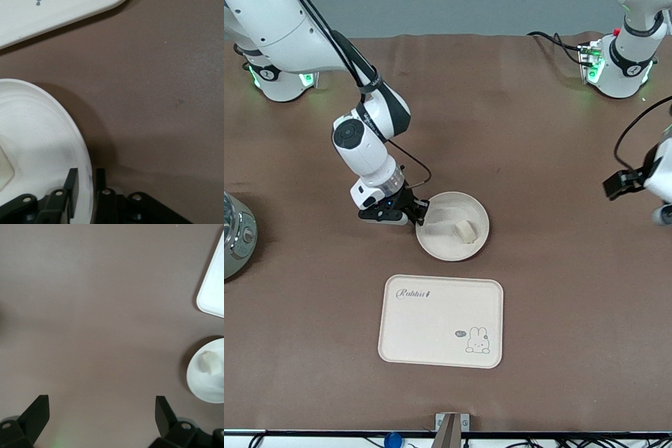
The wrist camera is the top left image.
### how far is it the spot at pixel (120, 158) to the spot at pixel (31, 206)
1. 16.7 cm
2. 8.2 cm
2

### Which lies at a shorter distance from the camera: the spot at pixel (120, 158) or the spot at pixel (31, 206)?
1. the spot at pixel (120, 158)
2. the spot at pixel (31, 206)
2

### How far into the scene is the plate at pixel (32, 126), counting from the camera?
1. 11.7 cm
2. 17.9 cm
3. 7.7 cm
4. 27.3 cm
2

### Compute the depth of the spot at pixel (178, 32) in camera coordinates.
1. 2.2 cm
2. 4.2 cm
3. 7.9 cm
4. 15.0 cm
4

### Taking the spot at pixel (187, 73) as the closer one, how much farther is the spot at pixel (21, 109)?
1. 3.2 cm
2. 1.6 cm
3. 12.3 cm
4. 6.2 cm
1

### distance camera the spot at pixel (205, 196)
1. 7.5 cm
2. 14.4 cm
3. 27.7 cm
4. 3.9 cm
2

